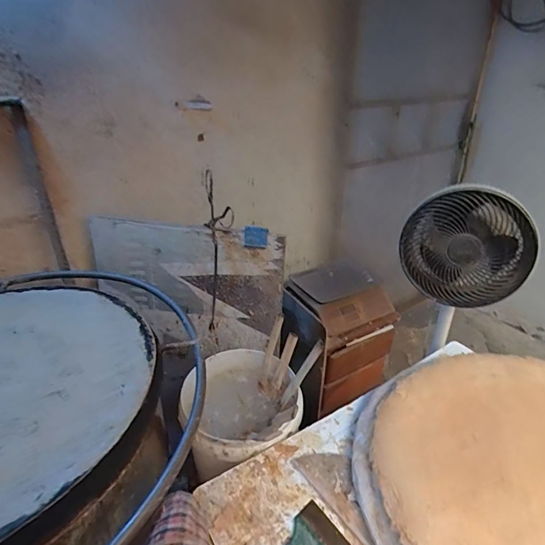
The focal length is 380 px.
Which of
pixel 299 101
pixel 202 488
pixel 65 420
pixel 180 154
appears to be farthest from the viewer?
pixel 299 101

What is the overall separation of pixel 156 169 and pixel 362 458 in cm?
104.9

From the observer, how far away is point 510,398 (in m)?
0.78

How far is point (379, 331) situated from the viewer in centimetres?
147.6

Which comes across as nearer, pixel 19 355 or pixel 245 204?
pixel 19 355

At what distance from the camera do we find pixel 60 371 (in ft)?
2.30

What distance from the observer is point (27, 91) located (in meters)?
1.02

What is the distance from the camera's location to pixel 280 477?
2.371 feet

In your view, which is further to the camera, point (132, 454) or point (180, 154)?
point (180, 154)

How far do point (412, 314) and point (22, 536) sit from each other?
84.51 inches

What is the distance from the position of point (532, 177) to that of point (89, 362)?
81.45 inches

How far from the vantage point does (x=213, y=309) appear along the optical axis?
1.15 meters

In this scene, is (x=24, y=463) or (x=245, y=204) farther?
(x=245, y=204)

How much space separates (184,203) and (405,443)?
1095 millimetres

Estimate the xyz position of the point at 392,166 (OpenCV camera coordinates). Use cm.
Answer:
(55.0, -48.7, 173.5)

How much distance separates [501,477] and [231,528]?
46.5 cm

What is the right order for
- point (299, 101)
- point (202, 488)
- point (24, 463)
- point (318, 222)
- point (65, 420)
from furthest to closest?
point (318, 222) > point (299, 101) > point (202, 488) > point (65, 420) > point (24, 463)

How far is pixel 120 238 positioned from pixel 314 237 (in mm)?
873

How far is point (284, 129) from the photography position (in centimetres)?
145.5

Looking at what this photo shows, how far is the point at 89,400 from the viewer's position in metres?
0.64

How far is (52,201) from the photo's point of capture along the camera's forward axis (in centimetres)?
114.8

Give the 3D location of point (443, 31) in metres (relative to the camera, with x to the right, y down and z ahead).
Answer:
(0.726, -1.025, 1.604)

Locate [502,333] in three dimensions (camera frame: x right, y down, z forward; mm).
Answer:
(1292, 345, 2121)
